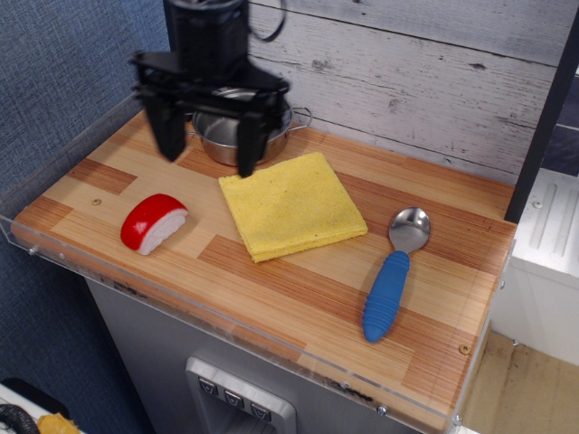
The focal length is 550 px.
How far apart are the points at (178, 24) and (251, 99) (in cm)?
5.8
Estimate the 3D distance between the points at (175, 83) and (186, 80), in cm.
3.2
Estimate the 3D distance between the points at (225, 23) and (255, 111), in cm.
5.1
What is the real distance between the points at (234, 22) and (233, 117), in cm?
5.5
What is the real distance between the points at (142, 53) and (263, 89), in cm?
8.4
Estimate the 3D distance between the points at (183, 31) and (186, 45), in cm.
0.8
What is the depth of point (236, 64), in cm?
33.1
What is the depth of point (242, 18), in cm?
32.3
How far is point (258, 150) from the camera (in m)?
0.34
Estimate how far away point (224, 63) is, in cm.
31.2
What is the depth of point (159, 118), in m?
0.34
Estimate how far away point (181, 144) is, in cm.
37.5
